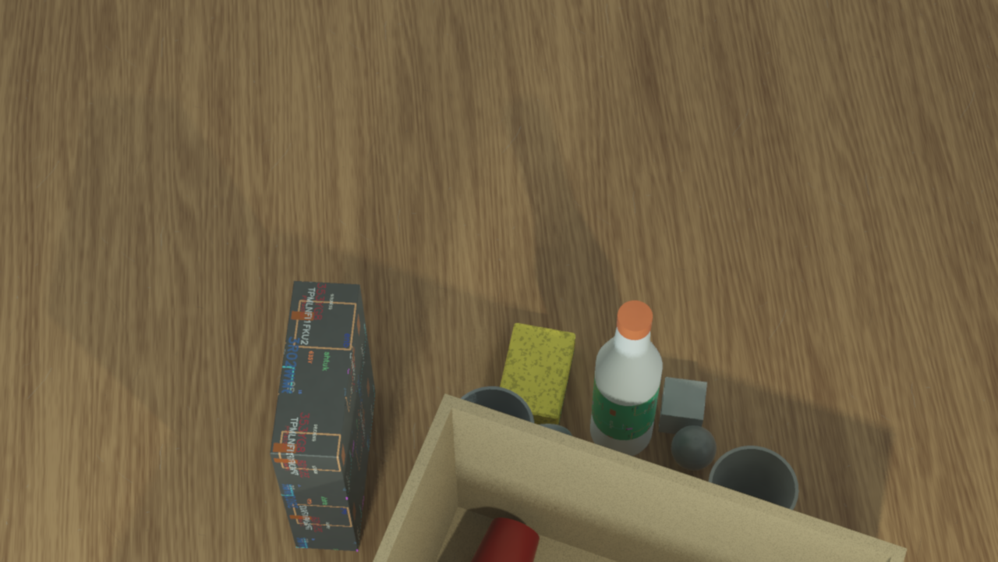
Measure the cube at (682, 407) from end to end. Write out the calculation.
Actual size ≈ 4.8 cm
Edges: (680, 429), (686, 379)
Apparent size = √((686 - 680)² + (429 - 379)²) = 50 px
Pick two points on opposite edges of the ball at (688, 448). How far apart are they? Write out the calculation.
Actual size ≈ 4.2 cm
Edges: (671, 448), (716, 448)
Apparent size = 716 - 671 = 45 px
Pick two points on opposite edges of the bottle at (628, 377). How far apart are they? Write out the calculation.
Actual size ≈ 5.8 cm
Edges: (595, 372), (659, 382)
Apparent size = √((659 - 595)² + (382 - 372)²) = 65 px
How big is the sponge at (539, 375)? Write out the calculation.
Actual size ≈ 6.2 cm
Edges: (504, 368), (567, 381)
Apparent size = √((567 - 504)² + (381 - 368)²) = 64 px
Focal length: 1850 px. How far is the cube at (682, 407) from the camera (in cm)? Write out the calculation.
Depth = focal length × actual size / apparent size = 1850 × 4.8 / 50 = 177.6 cm
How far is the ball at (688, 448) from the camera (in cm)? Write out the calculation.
Depth = focal length × actual size / apparent size = 1850 × 4.2 / 45 = 172.7 cm
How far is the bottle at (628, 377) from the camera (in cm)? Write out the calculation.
Depth = focal length × actual size / apparent size = 1850 × 5.8 / 65 = 165.1 cm
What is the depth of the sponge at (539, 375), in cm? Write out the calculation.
Depth = focal length × actual size / apparent size = 1850 × 6.2 / 64 = 179.2 cm
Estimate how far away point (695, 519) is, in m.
1.566
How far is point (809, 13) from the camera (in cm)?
202.7
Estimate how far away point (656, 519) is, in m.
1.597
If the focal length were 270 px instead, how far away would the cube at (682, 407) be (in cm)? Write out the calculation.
Depth = focal length × actual size / apparent size = 270 × 4.8 / 50 = 25.9 cm
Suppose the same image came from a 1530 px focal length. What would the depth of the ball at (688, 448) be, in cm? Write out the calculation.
Depth = focal length × actual size / apparent size = 1530 × 4.2 / 45 = 142.8 cm
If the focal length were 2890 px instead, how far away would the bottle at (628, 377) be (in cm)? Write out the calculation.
Depth = focal length × actual size / apparent size = 2890 × 5.8 / 65 = 257.9 cm
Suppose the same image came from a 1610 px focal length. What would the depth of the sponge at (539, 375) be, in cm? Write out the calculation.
Depth = focal length × actual size / apparent size = 1610 × 6.2 / 64 = 156.0 cm
